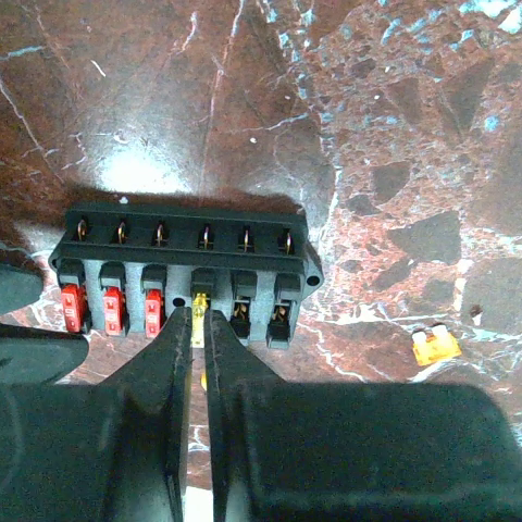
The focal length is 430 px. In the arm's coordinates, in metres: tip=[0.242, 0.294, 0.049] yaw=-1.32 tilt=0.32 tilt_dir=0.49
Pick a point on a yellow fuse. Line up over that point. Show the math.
Yellow fuse: at (435, 348)
Spot straight below the gripper: (190, 295)
Error right in the picture ≈ 0.110 m
Error up in the picture ≈ -0.044 m
Picture right, in the arm's axes = (cos(yaw), sin(yaw)) = (cos(-1.32), sin(-1.32)) = (0.248, -0.969)
Picture up, in the arm's axes = (-sin(yaw), cos(yaw)) = (0.969, 0.248)
Move = error right × picture right + error up × picture up = 0.110 × (0.248, -0.969) + (-0.044) × (0.969, 0.248) = (-0.015, -0.118) m
Goal = tip + move = (0.242, 0.294) + (-0.015, -0.118) = (0.227, 0.176) m
Distance to move = √((-0.015)² + (-0.118)²) = 0.119 m
Lined up before the move (within 0.02 m)? 0.119 ≥ 0.02, so no
